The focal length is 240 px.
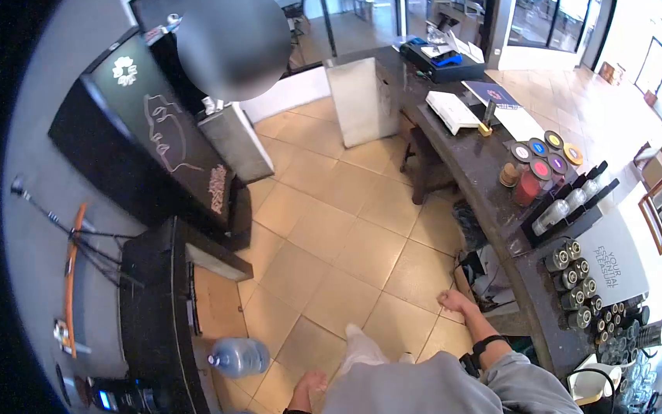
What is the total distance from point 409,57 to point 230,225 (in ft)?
5.406

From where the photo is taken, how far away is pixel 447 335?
1.228 m

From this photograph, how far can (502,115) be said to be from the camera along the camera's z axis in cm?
79.4

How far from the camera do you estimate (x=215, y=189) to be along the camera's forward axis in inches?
59.18

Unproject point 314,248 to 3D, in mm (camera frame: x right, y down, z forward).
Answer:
(-126, 307, 1756)

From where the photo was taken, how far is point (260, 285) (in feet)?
5.593

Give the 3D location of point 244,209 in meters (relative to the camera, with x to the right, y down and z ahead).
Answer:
(-0.726, 0.019, 1.930)

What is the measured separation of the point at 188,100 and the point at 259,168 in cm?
88.3

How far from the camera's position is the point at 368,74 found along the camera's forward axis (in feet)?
4.893

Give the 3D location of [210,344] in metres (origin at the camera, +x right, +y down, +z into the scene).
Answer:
(-0.731, 0.783, 1.102)

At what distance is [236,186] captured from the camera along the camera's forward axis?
6.108 ft

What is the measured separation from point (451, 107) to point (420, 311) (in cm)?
123.2

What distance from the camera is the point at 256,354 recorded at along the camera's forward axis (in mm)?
1273

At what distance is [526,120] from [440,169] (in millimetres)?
788

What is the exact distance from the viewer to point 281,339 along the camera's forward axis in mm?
1471

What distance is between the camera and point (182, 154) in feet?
3.878
